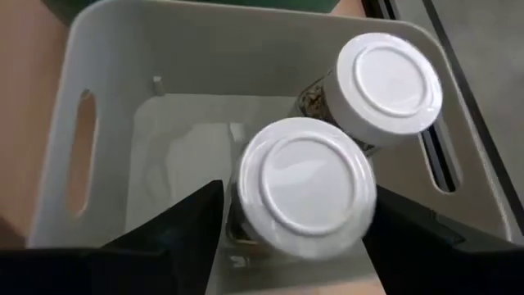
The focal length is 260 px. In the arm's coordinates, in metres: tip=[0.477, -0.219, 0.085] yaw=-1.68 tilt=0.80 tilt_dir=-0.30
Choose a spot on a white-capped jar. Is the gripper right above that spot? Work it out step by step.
White-capped jar: at (304, 182)
Spot straight below the gripper: (286, 191)
Error right in the picture: about -0.003 m
Error up in the picture: about -0.005 m (as if seen from straight overhead; perspective puts the point's pixel above the landing spot)
Picture right, in the arm's axes = (cos(yaw), sin(yaw)) = (cos(-1.68), sin(-1.68)) = (-0.109, -0.994)
Picture up, in the arm's axes = (-sin(yaw), cos(yaw)) = (0.994, -0.109)
Move = error right * picture right + error up * picture up = -0.003 * (-0.109, -0.994) + (-0.005) * (0.994, -0.109) = (-0.005, 0.004) m
Goal = tip + move = (0.477, -0.219) + (-0.005, 0.004) = (0.472, -0.215) m
Distance to move = sqrt((-0.005)^2 + 0.004^2) = 0.006 m
Lined up (within 0.02 m)? 0.006 < 0.02, so yes
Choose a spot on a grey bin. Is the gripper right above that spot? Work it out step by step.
Grey bin: at (107, 107)
Spot straight below the gripper: (286, 191)
Error right in the picture: about -0.090 m
Error up in the picture: about 0.049 m
Picture right, in the arm's axes = (cos(yaw), sin(yaw)) = (cos(-1.68), sin(-1.68)) = (-0.109, -0.994)
Picture up, in the arm's axes = (-sin(yaw), cos(yaw)) = (0.994, -0.109)
Move = error right * picture right + error up * picture up = -0.090 * (-0.109, -0.994) + 0.049 * (0.994, -0.109) = (0.059, 0.084) m
Goal = tip + move = (0.477, -0.219) + (0.059, 0.084) = (0.536, -0.135) m
Distance to move = sqrt(0.059^2 + 0.084^2) = 0.103 m
Lined up (within 0.02 m)? 0.103 >= 0.02, so no
